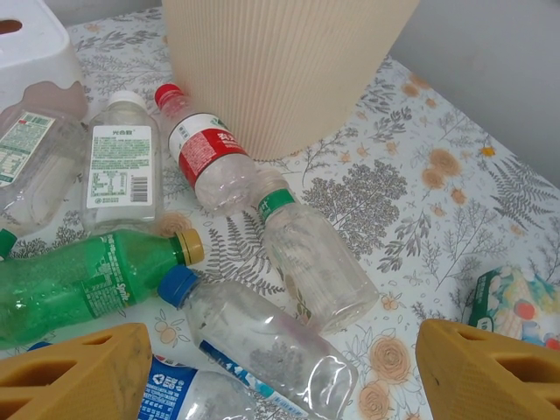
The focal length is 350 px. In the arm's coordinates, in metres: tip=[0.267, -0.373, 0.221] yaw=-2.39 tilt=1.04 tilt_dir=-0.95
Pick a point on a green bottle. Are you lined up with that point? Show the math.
Green bottle: at (92, 277)
Where the gripper would land if lowered straight down: (231, 394)
Offset right in the picture ≈ -0.104 m
Offset up in the picture ≈ 0.069 m
Picture right, in the arm's axes = (cos(yaw), sin(yaw)) = (cos(-2.39), sin(-2.39)) = (-0.731, -0.683)
Picture up, in the arm's axes = (-sin(yaw), cos(yaw)) = (0.683, -0.731)
Move = offset right × picture right + offset up × picture up = -0.104 × (-0.731, -0.683) + 0.069 × (0.683, -0.731) = (0.123, 0.021) m
New position = tip + move = (0.267, -0.373) + (0.123, 0.021) = (0.390, -0.352) m
Length of the move = √(0.123² + 0.021²) = 0.125 m
Lined up (within 0.02 m)? 0.125 ≥ 0.02, so no
